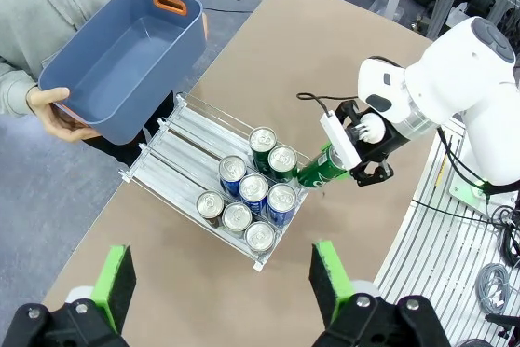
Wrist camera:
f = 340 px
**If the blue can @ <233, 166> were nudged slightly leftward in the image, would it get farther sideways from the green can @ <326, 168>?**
yes

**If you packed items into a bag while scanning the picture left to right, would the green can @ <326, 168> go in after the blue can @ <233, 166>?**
yes

